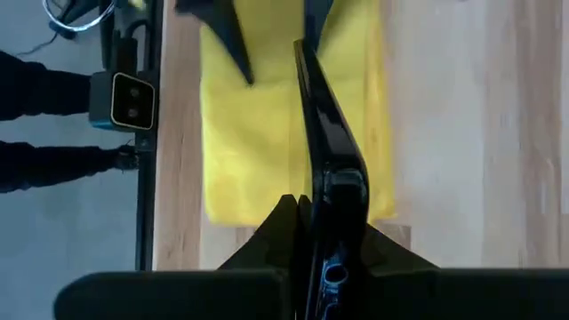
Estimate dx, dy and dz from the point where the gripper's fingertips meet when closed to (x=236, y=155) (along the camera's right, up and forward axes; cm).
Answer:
(-4.9, 2.4, 13.7)

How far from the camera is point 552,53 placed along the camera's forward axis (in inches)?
7.68

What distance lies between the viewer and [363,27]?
8.72 inches

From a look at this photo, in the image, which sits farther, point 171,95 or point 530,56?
point 171,95

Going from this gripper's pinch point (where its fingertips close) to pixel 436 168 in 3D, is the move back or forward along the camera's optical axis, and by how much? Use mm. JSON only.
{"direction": "forward", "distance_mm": 104}

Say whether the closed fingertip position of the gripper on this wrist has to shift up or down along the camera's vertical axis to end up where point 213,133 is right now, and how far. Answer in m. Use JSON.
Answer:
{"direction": "up", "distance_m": 0.042}

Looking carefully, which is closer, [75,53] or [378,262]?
[378,262]

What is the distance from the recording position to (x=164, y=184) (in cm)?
27.7

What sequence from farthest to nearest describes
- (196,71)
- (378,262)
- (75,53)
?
(75,53)
(196,71)
(378,262)

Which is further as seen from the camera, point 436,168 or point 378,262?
point 436,168

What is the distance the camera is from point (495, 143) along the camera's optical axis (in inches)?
7.98

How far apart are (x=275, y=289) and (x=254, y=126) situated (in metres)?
0.216

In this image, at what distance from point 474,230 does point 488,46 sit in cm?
13.3

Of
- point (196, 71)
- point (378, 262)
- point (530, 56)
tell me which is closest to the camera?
point (378, 262)

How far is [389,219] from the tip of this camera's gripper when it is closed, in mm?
135

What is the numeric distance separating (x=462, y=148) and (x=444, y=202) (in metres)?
0.042

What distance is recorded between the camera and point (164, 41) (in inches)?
11.17

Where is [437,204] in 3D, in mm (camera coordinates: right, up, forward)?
(115, -32, 212)

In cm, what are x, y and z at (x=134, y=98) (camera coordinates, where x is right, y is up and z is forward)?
(-12.9, 5.5, 25.0)

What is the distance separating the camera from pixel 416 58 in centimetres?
22.0

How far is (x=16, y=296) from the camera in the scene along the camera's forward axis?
1.496m

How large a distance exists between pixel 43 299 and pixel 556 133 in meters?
1.999

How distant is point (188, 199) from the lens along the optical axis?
0.883 ft

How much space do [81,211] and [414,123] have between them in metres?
1.614

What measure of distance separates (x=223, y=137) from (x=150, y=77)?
0.325 feet

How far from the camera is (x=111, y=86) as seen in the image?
232mm

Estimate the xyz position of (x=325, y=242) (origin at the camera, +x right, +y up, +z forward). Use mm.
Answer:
(10, -18, 64)
